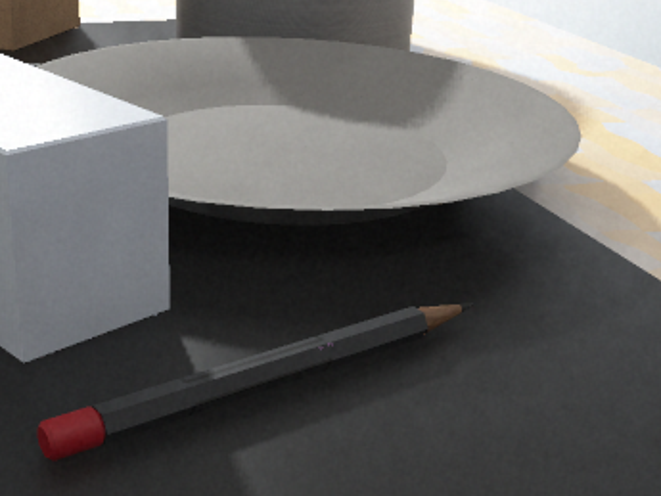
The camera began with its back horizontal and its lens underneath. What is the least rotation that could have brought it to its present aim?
66°
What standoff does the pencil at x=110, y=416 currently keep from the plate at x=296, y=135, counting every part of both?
4cm
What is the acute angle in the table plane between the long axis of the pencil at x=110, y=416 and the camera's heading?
51°
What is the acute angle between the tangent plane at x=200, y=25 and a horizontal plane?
90°
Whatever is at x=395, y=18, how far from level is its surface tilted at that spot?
89°
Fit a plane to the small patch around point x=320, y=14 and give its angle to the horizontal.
90°
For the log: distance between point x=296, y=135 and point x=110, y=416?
23cm
